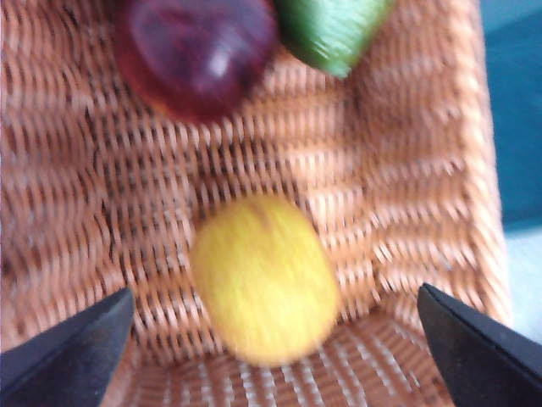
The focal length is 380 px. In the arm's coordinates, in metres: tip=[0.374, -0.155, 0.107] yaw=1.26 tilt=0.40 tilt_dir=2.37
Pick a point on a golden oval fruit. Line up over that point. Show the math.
Golden oval fruit: at (263, 279)
Spot straight below the gripper: (268, 280)
Gap right in the image ≈ -0.001 m
Gap up in the image ≈ 0.001 m
Image right, in the arm's axes = (cos(yaw), sin(yaw)) = (cos(1.26), sin(1.26)) = (0.306, 0.952)
Image up, in the arm's axes = (-sin(yaw), cos(yaw)) = (-0.952, 0.306)
Move = gap right × image right + gap up × image up = -0.001 × (0.306, 0.952) + 0.001 × (-0.952, 0.306) = (-0.001, -0.001) m
New position = tip + move = (0.374, -0.155) + (-0.001, -0.001) = (0.373, -0.156) m
Distance to move = √((-0.001)² + (-0.001)²) = 0.001 m
Lined up to begin with (within 0.02 m)? 0.001 < 0.02, so yes
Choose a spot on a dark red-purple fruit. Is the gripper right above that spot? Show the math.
Dark red-purple fruit: at (197, 52)
Spot straight below the gripper: (268, 280)
Gap right in the image ≈ -0.025 m
Gap up in the image ≈ 0.081 m
Image right, in the arm's axes = (cos(yaw), sin(yaw)) = (cos(1.26), sin(1.26)) = (0.306, 0.952)
Image up, in the arm's axes = (-sin(yaw), cos(yaw)) = (-0.952, 0.306)
Move = gap right × image right + gap up × image up = -0.025 × (0.306, 0.952) + 0.081 × (-0.952, 0.306) = (-0.085, 0.001) m
New position = tip + move = (0.374, -0.155) + (-0.085, 0.001) = (0.289, -0.154) m
Distance to move = √((-0.085)² + 0.001²) = 0.085 m
Lined up (within 0.02 m)? 0.085 ≥ 0.02, so no
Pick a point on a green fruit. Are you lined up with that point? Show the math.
Green fruit: at (332, 30)
Spot straight below the gripper: (268, 280)
Gap right in the image ≈ 0.026 m
Gap up in the image ≈ 0.098 m
Image right, in the arm's axes = (cos(yaw), sin(yaw)) = (cos(1.26), sin(1.26)) = (0.306, 0.952)
Image up, in the arm's axes = (-sin(yaw), cos(yaw)) = (-0.952, 0.306)
Move = gap right × image right + gap up × image up = 0.026 × (0.306, 0.952) + 0.098 × (-0.952, 0.306) = (-0.085, 0.055) m
New position = tip + move = (0.374, -0.155) + (-0.085, 0.055) = (0.289, -0.100) m
Distance to move = √((-0.085)² + 0.055²) = 0.101 m
Lined up (within 0.02 m)? 0.101 ≥ 0.02, so no
